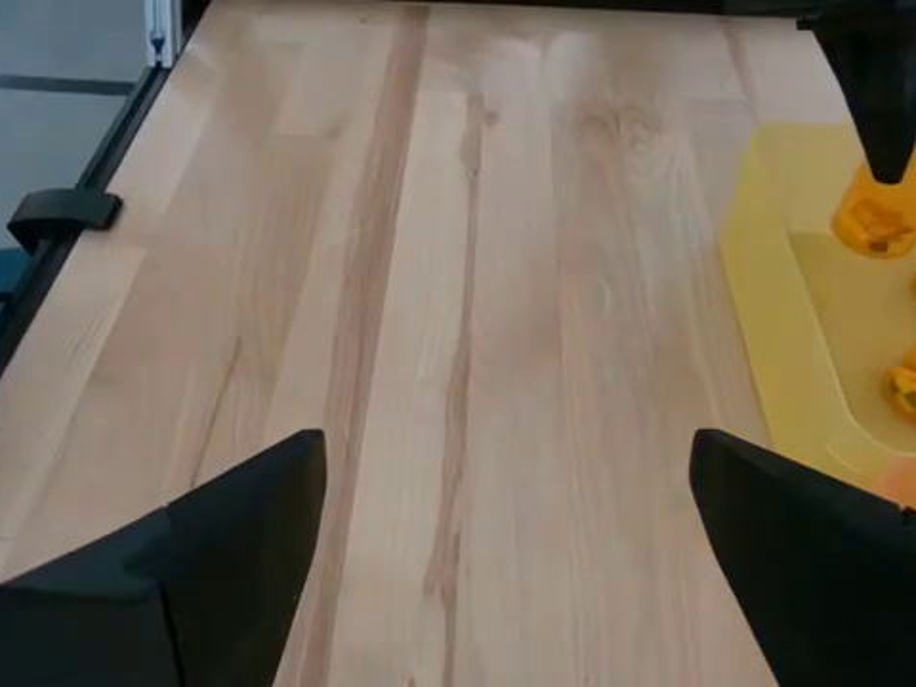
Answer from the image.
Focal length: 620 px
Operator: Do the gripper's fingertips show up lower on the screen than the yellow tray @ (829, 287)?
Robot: yes
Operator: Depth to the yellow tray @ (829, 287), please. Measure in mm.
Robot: 339 millimeters
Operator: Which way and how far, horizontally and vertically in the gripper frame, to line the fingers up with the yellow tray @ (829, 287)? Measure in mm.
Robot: 199 millimeters right / 32 millimeters down
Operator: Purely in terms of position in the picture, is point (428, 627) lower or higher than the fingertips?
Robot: lower
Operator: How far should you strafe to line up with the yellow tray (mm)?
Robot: 199 millimeters right
